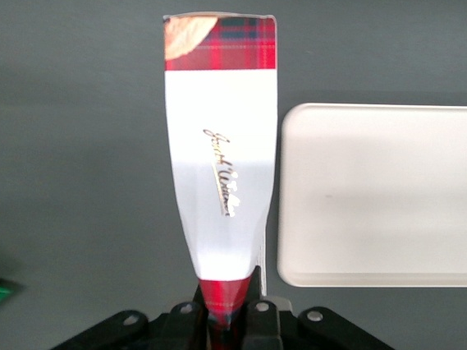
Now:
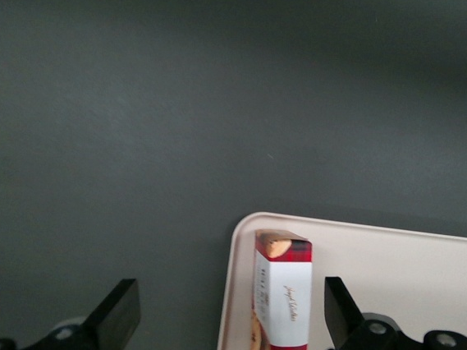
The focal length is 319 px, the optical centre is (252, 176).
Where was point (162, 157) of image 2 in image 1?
hidden
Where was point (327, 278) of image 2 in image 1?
on the gripper
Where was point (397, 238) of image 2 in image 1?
[439, 118]
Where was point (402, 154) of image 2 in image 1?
[445, 40]
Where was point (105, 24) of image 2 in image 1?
out of view
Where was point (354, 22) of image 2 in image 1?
out of view
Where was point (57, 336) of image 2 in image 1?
on the gripper
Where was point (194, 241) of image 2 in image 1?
hidden
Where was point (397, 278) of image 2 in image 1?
[438, 151]
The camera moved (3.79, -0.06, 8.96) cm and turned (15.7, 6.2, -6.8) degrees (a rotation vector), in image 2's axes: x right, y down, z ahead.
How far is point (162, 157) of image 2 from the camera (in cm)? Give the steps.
Match in image 1: hidden, so can't triangulate
Depth by eye ~ 34.6 cm
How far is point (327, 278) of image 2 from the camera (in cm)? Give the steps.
Match in image 1: it moves with the camera, so can't triangulate
Depth by eye ~ 14.3 cm
